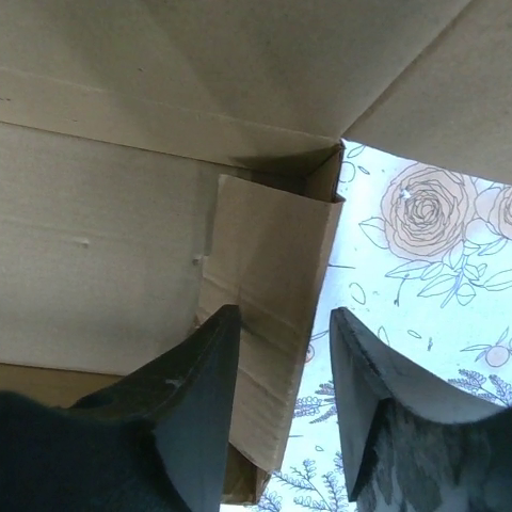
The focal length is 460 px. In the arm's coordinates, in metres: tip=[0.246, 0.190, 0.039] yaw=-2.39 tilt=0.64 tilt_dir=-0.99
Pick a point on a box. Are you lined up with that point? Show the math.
Box: at (85, 149)
Where the gripper would land if lowered vertically: (284, 318)
Error right in the picture ≈ -0.066 m
Error up in the picture ≈ 0.054 m
Picture right, in the arm's axes = (cos(yaw), sin(yaw)) = (cos(-2.39), sin(-2.39)) = (-0.731, -0.683)
Picture up, in the arm's axes = (-sin(yaw), cos(yaw)) = (0.683, -0.731)
Move = error right * picture right + error up * picture up = -0.066 * (-0.731, -0.683) + 0.054 * (0.683, -0.731) = (0.085, 0.006) m
Target = tip + move = (0.246, 0.190) + (0.085, 0.006) = (0.331, 0.196) m
Length of the move = sqrt(0.085^2 + 0.006^2) = 0.085 m
Lined up (within 0.02 m)? 0.085 >= 0.02, so no
